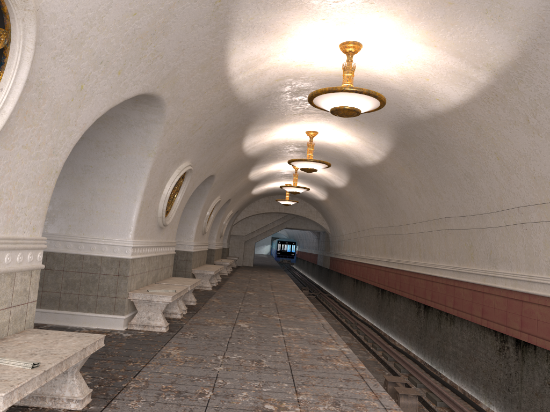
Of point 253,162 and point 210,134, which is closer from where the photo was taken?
point 210,134

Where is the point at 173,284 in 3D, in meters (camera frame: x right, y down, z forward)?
(-1.77, 1.36, 8.29)

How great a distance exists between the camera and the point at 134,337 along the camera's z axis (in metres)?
6.11

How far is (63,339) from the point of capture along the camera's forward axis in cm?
352

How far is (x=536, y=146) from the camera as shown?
5.88m

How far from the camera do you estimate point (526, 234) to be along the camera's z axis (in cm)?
676

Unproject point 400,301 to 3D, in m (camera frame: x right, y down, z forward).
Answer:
(3.42, 2.60, 12.92)

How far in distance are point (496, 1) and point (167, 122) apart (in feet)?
12.7

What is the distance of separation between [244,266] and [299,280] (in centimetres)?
990

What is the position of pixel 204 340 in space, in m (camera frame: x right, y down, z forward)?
(-0.92, 1.77, 6.26)

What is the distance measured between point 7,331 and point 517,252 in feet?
21.5

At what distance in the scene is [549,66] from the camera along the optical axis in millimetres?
4854

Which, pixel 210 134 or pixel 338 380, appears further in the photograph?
pixel 210 134

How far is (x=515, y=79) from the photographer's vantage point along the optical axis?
5.38 m

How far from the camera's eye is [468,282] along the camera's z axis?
28.4ft

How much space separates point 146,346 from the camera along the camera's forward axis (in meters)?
5.65

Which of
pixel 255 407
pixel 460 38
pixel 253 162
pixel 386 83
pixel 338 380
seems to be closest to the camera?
pixel 255 407

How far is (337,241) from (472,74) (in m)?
18.0

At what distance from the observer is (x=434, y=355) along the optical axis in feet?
33.5

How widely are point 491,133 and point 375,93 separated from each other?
2002mm

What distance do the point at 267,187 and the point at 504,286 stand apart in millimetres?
14371

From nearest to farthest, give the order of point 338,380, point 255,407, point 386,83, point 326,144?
point 255,407 → point 338,380 → point 386,83 → point 326,144
